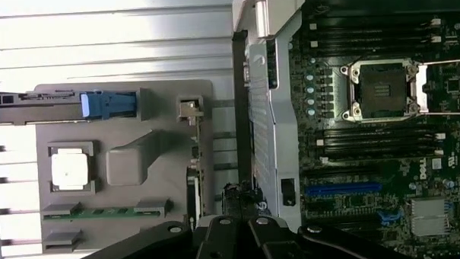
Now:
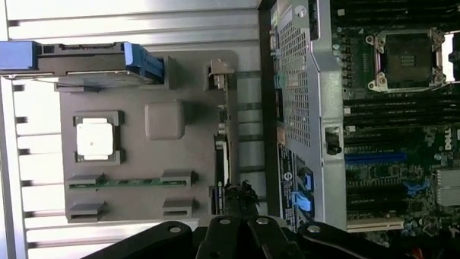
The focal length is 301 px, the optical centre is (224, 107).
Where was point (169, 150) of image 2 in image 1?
hidden
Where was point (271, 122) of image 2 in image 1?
[246, 152]
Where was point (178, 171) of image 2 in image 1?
[153, 200]
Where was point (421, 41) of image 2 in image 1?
[396, 71]
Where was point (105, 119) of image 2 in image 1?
[80, 150]
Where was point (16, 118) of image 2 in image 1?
out of view
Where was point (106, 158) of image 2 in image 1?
[80, 188]
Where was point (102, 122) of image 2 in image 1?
[77, 152]
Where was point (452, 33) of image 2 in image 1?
[426, 64]
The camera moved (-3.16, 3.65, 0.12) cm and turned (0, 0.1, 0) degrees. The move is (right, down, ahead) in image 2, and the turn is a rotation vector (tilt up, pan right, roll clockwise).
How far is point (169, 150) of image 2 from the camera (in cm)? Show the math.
Match in image 1: hidden, so can't triangulate
Estimated depth ≈ 37.3 cm
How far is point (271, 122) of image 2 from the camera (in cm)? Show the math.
Match in image 1: (246, 152)
Lens distortion: small
Corrected for the turn = (246, 152) rotated by (0, -0.1, 0) degrees = (245, 152)
Shift in y = 152 - 122 = 30 px
Pixels from centre = 152 - 107 = 45 px
Depth = (focal length · move down - pixels from centre · move ahead) / shift = (301 · 3.65 - 45 · 0.12) / 30 = (1098.65 - 5.4) / 30 = 1093.25 / 30 = 36.4 cm
